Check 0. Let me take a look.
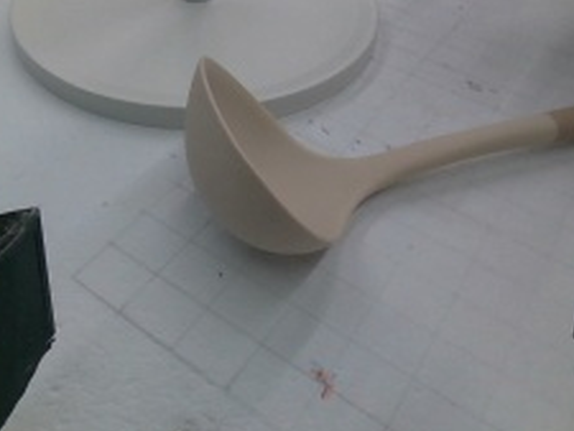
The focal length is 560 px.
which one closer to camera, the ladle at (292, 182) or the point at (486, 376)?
The point at (486, 376), I think.

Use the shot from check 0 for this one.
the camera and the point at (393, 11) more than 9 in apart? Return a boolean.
true

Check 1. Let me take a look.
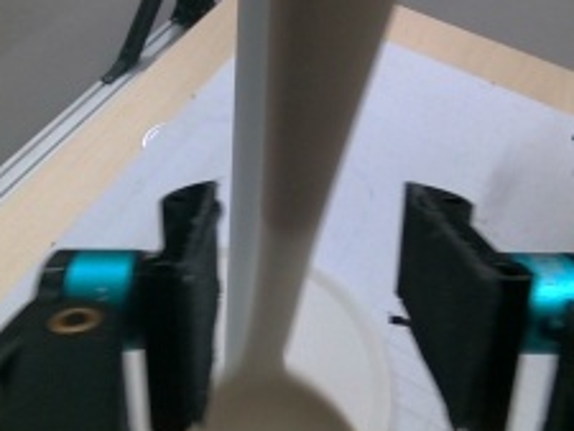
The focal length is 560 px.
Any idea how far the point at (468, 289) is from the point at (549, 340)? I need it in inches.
It's about 0.5 in.

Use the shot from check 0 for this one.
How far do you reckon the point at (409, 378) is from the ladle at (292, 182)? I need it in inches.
About 3.3 in, straight-line.

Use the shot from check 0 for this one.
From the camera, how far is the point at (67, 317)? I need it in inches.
It's roughly 7.4 in from the lens.

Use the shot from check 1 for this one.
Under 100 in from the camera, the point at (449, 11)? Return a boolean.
true

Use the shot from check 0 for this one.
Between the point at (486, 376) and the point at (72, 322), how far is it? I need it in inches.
Looks like 5.5 in.

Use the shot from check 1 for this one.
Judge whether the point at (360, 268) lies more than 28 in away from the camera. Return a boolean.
false

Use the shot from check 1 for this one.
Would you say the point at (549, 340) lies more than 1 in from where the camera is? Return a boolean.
true

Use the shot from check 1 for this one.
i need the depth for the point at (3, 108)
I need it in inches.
About 51.7 in.

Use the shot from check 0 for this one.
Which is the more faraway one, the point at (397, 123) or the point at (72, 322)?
The point at (397, 123) is the more distant one.

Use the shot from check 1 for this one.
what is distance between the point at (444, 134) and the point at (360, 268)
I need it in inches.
7.2 in

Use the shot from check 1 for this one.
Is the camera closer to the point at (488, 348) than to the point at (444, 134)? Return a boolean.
true

